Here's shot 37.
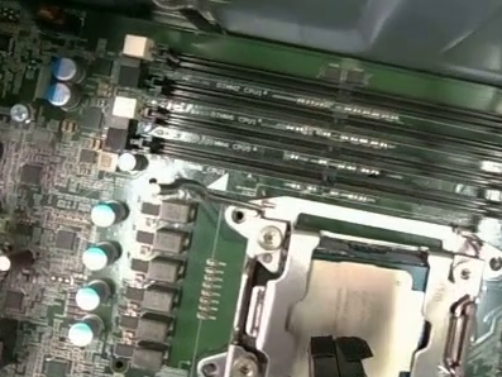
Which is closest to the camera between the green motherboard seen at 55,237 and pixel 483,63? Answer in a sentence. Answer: Pixel 483,63 is the nearer one.
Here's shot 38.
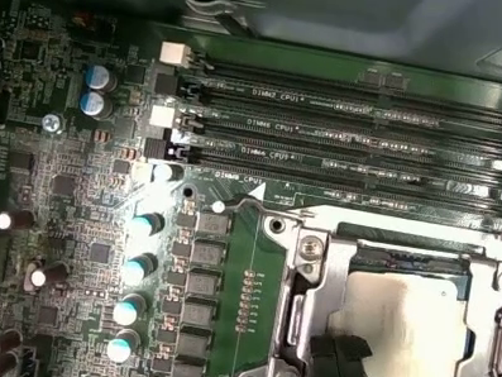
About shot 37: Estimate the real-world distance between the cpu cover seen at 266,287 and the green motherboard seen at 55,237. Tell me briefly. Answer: 7.7 cm or so.
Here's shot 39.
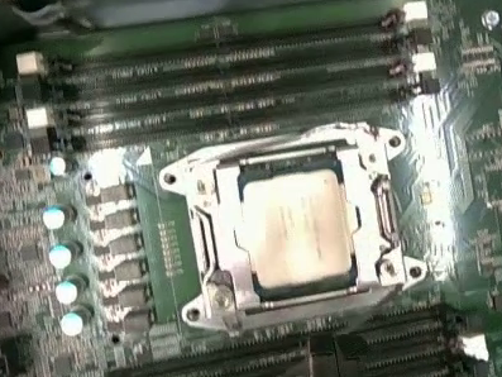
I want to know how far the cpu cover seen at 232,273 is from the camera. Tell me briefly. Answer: Approximately 20.2 cm.
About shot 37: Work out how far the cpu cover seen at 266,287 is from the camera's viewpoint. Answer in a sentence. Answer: I'd estimate 17.5 cm.
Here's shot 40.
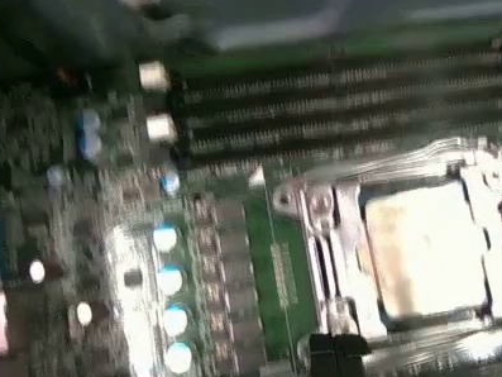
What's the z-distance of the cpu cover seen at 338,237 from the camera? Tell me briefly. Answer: Maybe 18.3 cm.
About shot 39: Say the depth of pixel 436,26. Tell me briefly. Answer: 20.7 cm or so.
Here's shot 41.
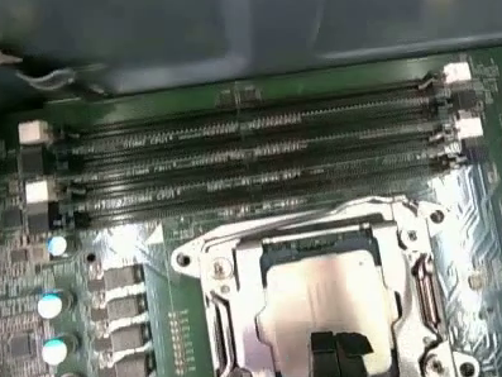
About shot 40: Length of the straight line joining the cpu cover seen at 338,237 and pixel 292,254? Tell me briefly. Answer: Around 1.8 cm, point to point.
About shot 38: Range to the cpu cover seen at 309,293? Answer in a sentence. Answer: It's 17.0 cm away.
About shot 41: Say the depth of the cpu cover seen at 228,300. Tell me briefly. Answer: Estimated at 17.8 cm.
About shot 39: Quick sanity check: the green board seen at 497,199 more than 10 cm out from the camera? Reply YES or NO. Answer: YES.
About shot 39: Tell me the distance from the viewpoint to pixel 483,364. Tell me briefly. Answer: Depth: 19.4 cm.
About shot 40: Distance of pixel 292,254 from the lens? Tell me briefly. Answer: Roughly 18.8 cm.
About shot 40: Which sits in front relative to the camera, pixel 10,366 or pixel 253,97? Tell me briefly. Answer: Looks like pixel 10,366.
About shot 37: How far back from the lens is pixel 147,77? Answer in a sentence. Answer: The camera is 16.8 cm from pixel 147,77.
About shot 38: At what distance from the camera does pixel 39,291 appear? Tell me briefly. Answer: 18.2 cm or so.
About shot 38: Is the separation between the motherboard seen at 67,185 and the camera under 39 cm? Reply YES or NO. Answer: YES.
